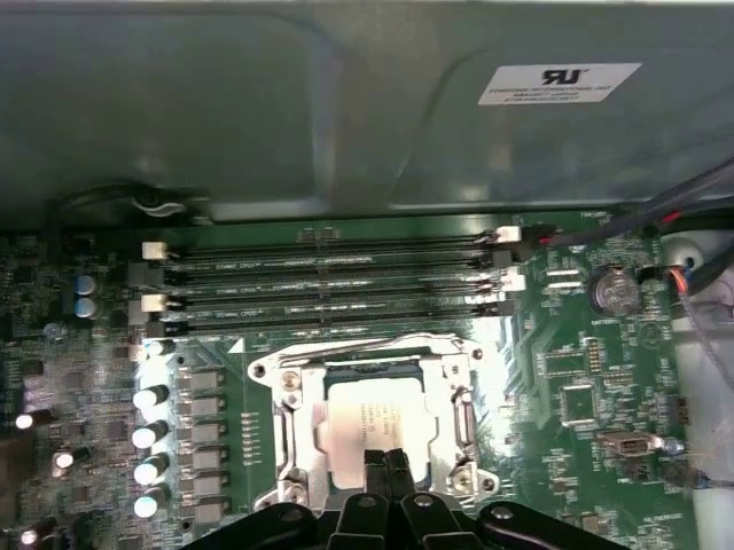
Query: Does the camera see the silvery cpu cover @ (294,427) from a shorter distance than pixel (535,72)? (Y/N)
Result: N
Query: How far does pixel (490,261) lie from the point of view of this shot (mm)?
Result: around 191 millimetres
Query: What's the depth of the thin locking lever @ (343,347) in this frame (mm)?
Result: around 191 millimetres
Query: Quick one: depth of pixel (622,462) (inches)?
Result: around 7.9 inches
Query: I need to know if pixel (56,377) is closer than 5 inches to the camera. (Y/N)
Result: N
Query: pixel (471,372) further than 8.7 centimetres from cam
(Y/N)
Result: Y
